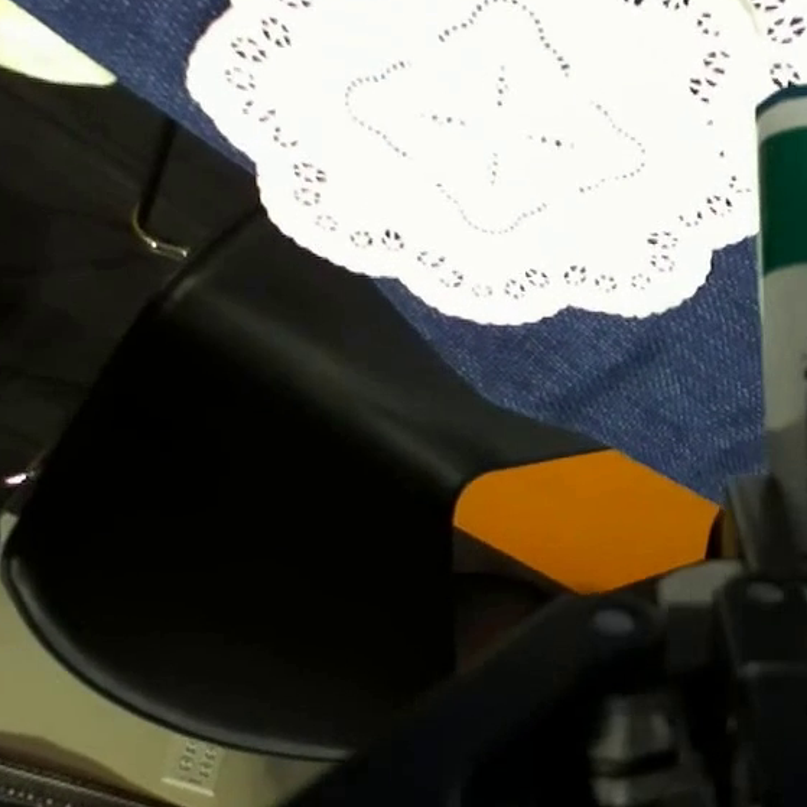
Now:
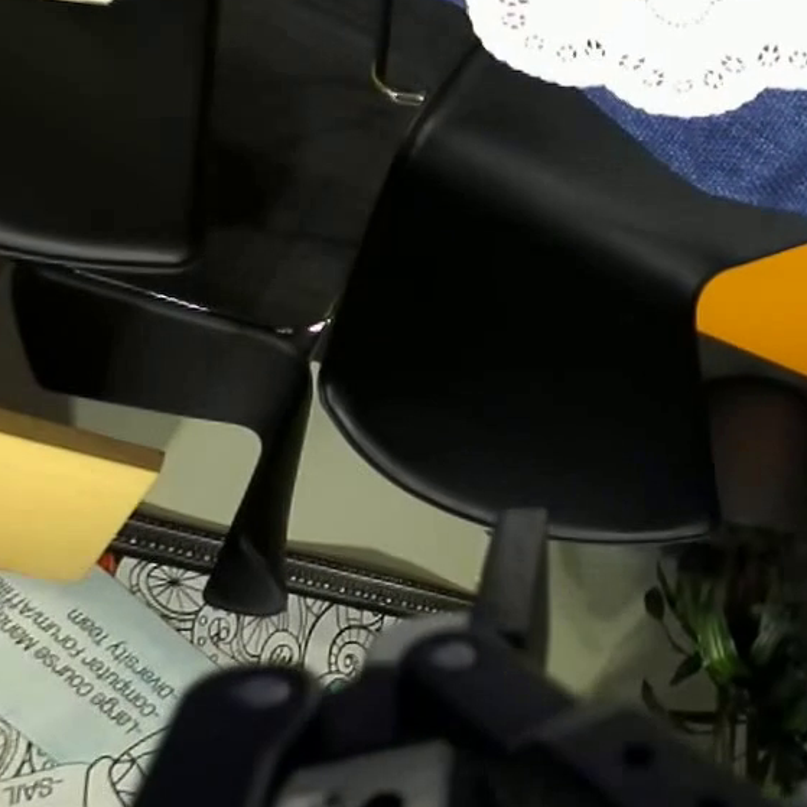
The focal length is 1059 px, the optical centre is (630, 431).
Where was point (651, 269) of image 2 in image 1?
[412, 459]
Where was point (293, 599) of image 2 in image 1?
out of view
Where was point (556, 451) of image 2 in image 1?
[282, 650]
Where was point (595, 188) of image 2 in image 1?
[364, 372]
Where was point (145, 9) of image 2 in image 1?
out of view
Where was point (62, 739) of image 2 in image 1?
out of view
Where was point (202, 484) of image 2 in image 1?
out of view
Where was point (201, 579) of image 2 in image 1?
out of view
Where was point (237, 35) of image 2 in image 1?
out of view
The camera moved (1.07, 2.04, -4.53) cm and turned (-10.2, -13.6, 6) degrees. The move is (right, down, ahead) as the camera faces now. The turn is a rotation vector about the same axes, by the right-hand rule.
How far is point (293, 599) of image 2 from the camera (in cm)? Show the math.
Match in image 1: out of view, so can't triangulate
Depth: about 198.5 cm
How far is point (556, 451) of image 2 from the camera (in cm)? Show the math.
Match in image 1: (282, 650)
Lens distortion: small
With the camera's turn undone = (282, 650) rotated by (10.2, 13.6, -6) degrees = (563, 473)
Parallax in y = 473 - 451 = 22 px
Pixels from centre = 473 - 431 = 42 px
Depth = (focal length * move down - pixels from centre * move ahead) / parallax = (1059 * 2.04 - 42 * (-4.53)) / 22 = (2160.36 - (-190.26)) / 22 = 2350.62 / 22 = 106.8 cm
